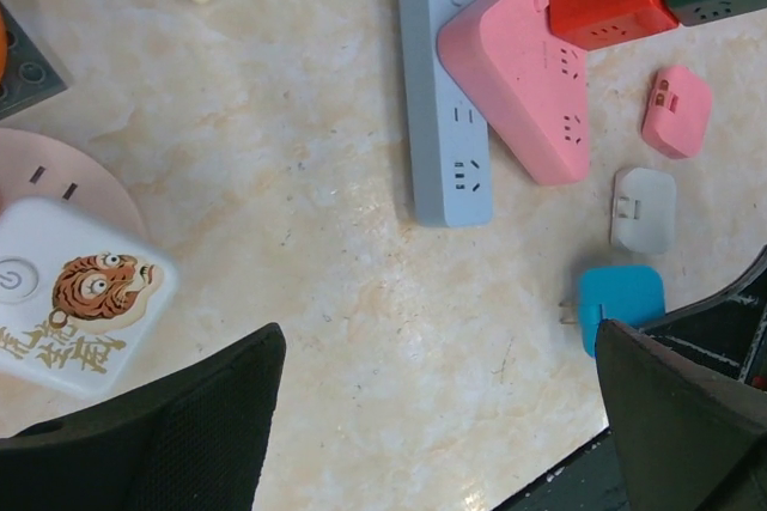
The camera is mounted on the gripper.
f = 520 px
Figure out the distance from the fingertips to the dark green adapter. -> 24.7 cm
10 cm forward along the gripper axis — would that still leave it short of the pink charger plug at (679, 109)? Answer yes or no. -> Yes
How far to the left or right of where the gripper is pointing is the pink charger plug at (679, 109)? -> Right 18.7 cm
